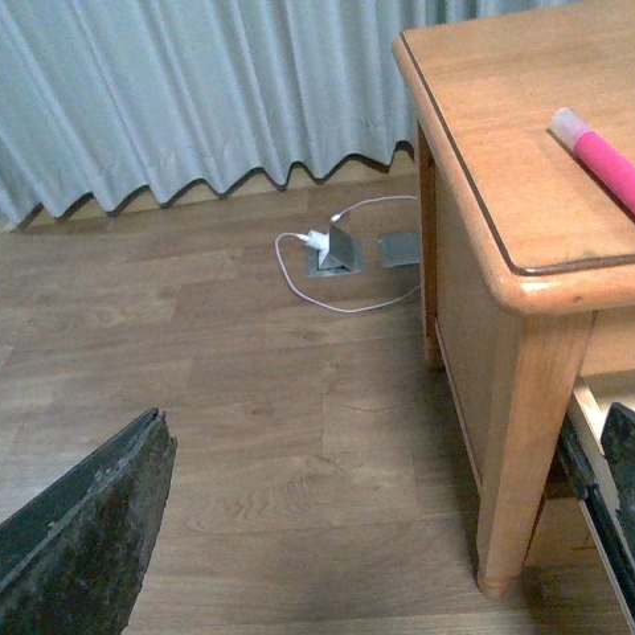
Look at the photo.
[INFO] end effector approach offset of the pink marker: 8 in
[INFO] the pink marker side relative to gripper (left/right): right
